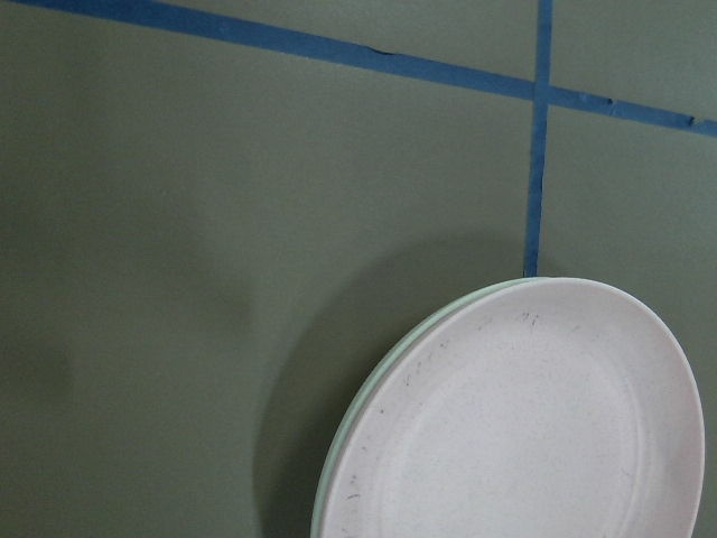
Relative to the camera, point [5, 240] sits at a depth of 182 mm.
From the viewpoint of this photo, point [530, 42] is 268 mm away.
The camera sees point [370, 194] at a depth of 237 mm.
Between point [471, 249] and point [5, 240], the distance is 197 mm.
The scene depth at point [471, 249] is 262 mm.
The estimated depth of point [562, 193] from the camera is 284 mm.
